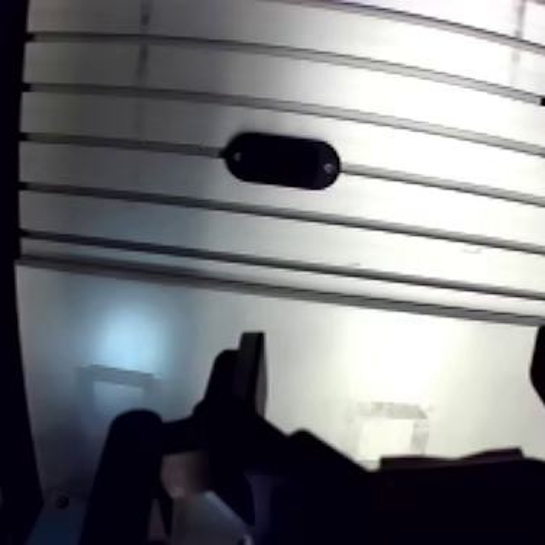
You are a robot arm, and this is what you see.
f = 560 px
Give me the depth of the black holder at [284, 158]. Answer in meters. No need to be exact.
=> about 0.48 m
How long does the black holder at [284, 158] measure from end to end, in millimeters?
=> about 112 mm
